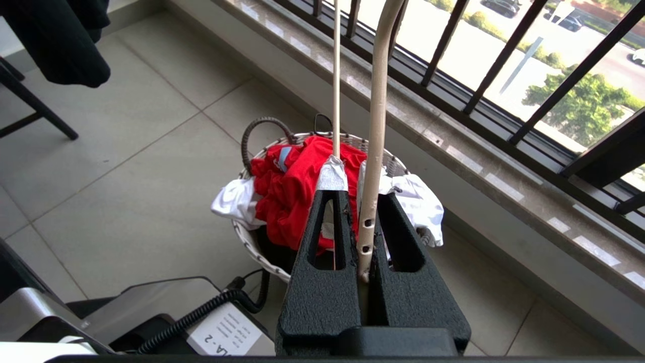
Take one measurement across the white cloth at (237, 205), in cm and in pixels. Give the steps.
Physical span ≈ 8.3 cm
Edges: (212, 210), (256, 202)
Span in the image = √((256 − 212)² + (210 − 202)²) = 45 px
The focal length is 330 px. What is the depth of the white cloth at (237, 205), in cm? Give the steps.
Distance = focal length × physical span ÷ span in the image = 330 × 8.3 ÷ 45 = 60.9 cm
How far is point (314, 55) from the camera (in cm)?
92.8
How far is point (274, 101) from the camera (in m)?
1.190
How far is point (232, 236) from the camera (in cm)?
94.2
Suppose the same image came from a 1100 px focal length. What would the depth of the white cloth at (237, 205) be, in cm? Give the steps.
Distance = focal length × physical span ÷ span in the image = 1100 × 8.3 ÷ 45 = 202.9 cm
